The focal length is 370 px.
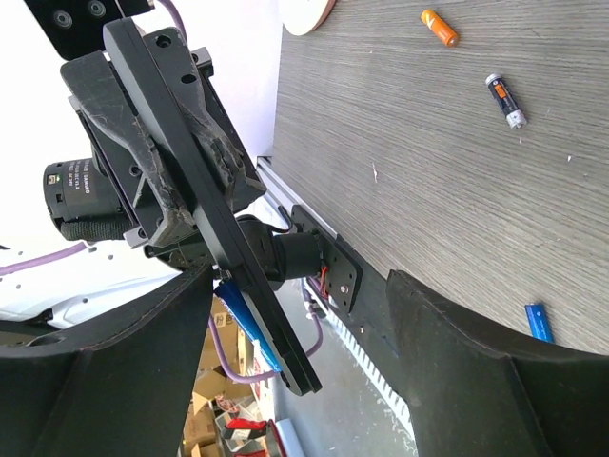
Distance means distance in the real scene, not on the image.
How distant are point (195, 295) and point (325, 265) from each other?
37.8 centimetres

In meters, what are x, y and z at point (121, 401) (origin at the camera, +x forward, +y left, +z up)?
(0.075, 0.038, -0.035)

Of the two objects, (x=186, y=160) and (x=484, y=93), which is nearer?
(x=186, y=160)

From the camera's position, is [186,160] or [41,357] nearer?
[41,357]

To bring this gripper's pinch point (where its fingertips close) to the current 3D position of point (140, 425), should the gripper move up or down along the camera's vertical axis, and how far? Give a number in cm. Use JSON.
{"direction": "down", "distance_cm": 2.7}

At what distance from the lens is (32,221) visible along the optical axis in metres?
0.625

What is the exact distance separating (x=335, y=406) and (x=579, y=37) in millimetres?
492

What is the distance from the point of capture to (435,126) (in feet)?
1.034

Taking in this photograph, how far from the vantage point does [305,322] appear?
601 mm

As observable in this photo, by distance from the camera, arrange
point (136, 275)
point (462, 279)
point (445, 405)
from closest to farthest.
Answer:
point (445, 405)
point (462, 279)
point (136, 275)

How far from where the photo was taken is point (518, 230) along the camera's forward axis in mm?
254

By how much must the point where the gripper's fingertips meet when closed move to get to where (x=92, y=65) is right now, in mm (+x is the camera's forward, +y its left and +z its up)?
(29, 101, 97)

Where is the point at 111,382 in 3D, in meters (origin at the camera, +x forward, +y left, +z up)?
(0.072, 0.038, -0.030)

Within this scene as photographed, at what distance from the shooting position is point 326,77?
47.6 centimetres

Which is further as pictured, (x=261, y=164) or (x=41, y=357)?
(x=261, y=164)

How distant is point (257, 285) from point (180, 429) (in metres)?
0.050

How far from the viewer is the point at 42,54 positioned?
0.524 meters

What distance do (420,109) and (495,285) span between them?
0.162m

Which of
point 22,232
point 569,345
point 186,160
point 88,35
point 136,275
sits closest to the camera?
point 186,160

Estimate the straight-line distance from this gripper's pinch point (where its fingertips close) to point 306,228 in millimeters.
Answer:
398

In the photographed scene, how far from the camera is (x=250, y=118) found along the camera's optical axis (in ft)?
2.258

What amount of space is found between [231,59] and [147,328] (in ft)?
2.064

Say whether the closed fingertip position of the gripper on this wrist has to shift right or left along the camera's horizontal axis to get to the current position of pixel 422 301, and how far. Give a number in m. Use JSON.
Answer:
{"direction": "right", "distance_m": 0.035}

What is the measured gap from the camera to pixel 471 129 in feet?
0.926

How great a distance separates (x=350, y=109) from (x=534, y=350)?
0.399 meters

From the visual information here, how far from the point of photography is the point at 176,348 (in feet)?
0.352

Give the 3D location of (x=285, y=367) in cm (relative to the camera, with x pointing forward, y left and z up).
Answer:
(13.6, 0.7, -5.1)
